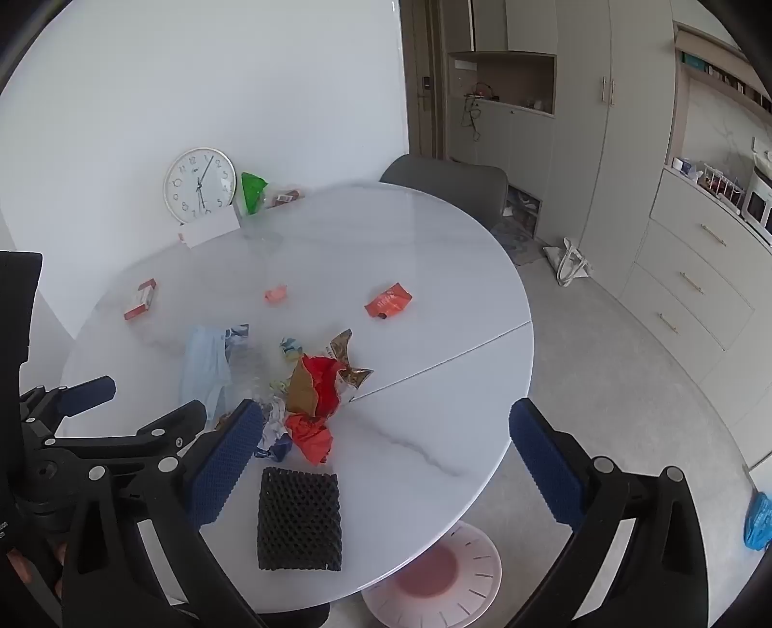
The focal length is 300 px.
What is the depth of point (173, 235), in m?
0.810
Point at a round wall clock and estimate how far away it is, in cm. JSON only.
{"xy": [199, 184], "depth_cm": 72.6}
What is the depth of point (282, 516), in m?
0.274
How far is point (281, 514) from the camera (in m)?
0.274
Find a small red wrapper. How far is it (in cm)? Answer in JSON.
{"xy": [395, 299], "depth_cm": 50.4}
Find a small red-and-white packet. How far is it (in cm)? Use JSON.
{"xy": [140, 304], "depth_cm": 57.8}
